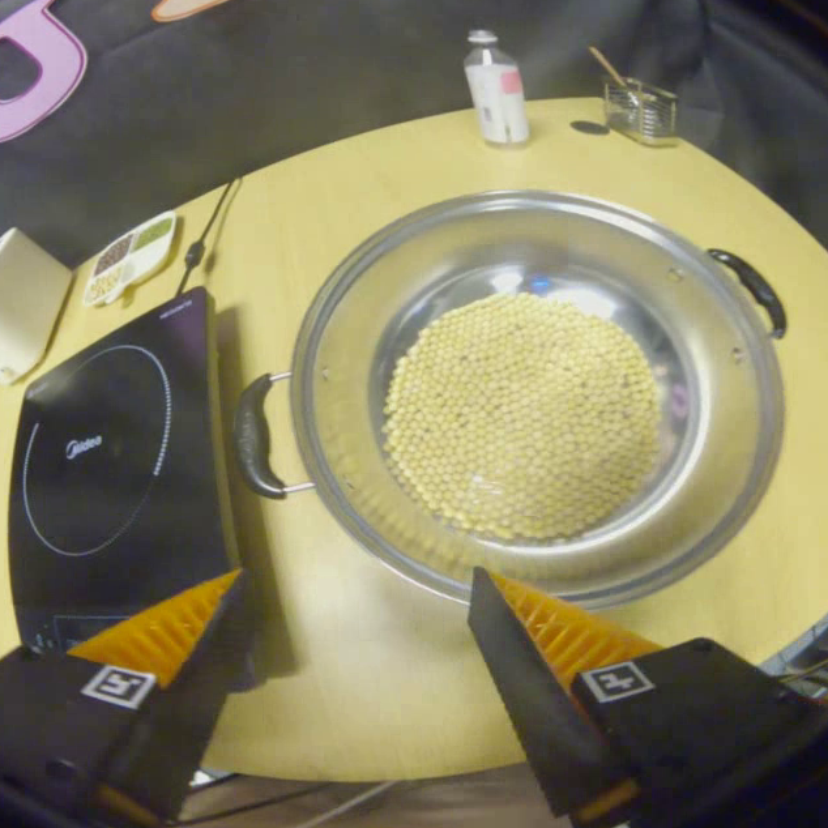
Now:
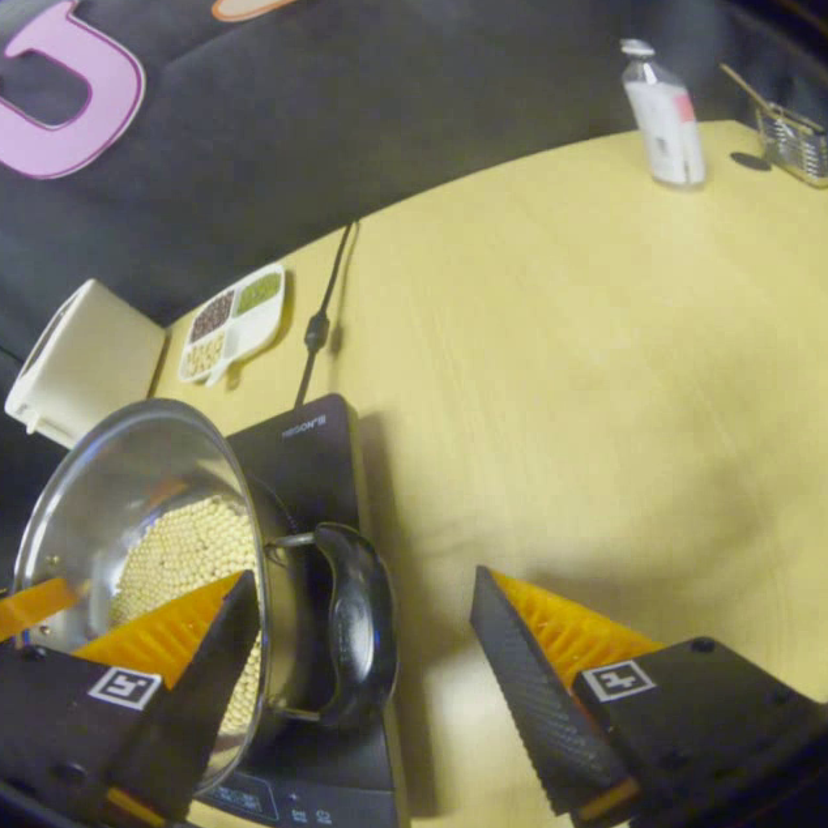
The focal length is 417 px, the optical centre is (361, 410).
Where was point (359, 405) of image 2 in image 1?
[220, 300]
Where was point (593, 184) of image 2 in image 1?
[435, 147]
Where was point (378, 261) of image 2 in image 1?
[250, 205]
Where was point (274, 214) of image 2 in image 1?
[173, 171]
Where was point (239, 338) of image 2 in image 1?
[134, 268]
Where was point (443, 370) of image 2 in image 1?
[285, 275]
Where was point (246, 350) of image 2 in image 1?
[138, 276]
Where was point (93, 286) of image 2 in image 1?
[14, 234]
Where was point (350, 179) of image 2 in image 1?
[238, 143]
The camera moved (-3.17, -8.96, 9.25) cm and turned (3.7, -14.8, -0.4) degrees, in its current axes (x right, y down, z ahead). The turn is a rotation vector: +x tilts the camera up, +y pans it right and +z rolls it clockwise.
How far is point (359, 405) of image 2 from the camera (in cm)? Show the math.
Match in image 1: (220, 300)
Lens distortion: too large to triangulate
Depth ≈ 32.7 cm
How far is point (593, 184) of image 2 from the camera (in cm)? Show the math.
Match in image 1: (435, 147)
Lens distortion: too large to triangulate
Depth ≈ 32.3 cm
